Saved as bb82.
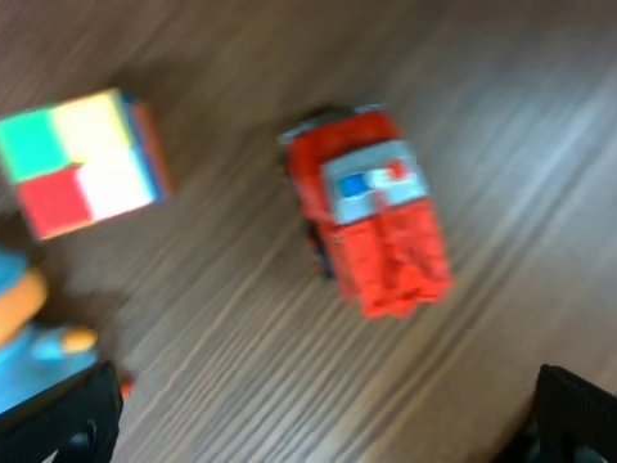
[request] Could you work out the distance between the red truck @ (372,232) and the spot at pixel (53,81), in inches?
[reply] 7.0 inches or so.
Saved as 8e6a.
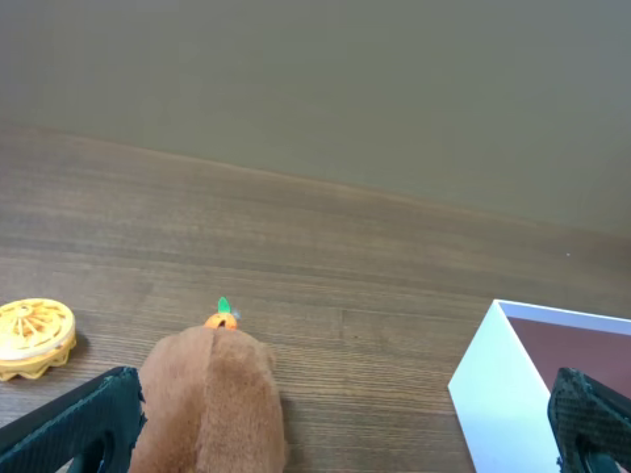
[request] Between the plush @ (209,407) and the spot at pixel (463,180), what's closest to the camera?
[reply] It looks like the plush @ (209,407) is nearer.
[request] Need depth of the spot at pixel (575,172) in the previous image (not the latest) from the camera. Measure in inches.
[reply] About 10.6 inches from the camera.
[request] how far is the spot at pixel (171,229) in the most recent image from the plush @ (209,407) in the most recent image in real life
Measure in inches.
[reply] About 10.9 inches.
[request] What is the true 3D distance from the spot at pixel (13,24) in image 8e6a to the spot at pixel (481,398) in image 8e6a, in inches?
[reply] The distance is about 24.6 inches.
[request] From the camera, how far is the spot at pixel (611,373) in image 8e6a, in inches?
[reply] It's roughly 12.5 inches from the lens.
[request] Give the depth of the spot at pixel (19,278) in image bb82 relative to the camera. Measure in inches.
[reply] That's 8.1 inches.
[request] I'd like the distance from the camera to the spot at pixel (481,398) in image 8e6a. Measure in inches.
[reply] Somewhere near 10.7 inches.
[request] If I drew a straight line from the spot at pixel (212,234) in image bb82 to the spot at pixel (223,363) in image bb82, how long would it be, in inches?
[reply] Roughly 3.1 inches in a straight line.
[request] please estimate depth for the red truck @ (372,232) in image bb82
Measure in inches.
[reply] Roughly 7.3 inches.
